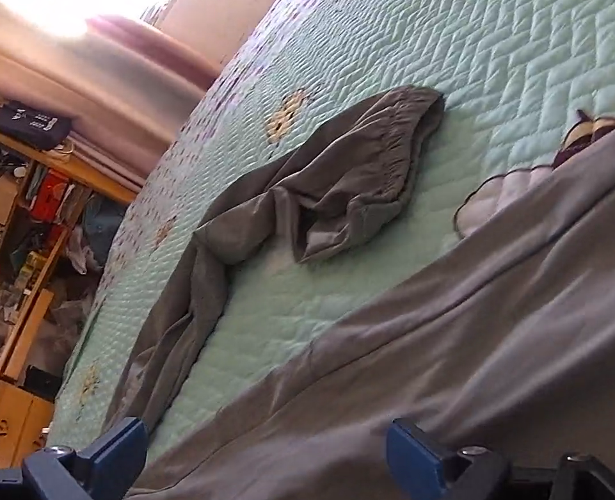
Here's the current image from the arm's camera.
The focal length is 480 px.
**Which object lies further away from the lens, point (491, 467) or point (240, 171)?**
point (240, 171)

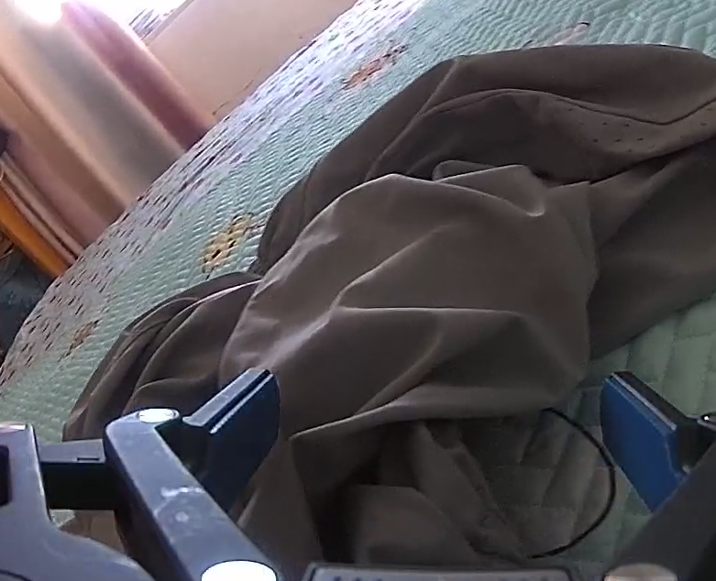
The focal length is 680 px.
**Which object lies further away from the lens, point (611, 77) or point (51, 356)?**
point (51, 356)

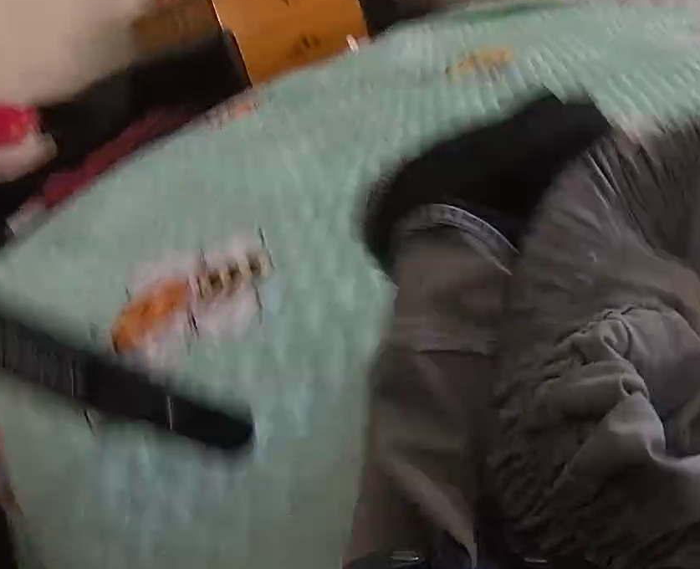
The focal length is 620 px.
**Which object lies further away from the lens, point (281, 453) or point (483, 299)?**
point (281, 453)

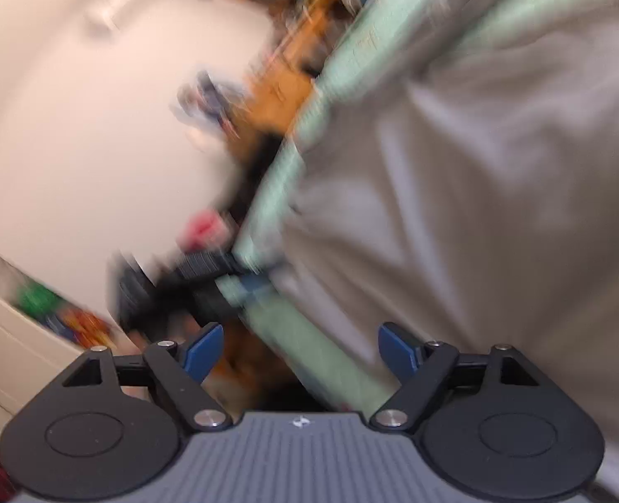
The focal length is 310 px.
**Which object lies further away from the lens, point (224, 7) or point (309, 311)?**
point (224, 7)

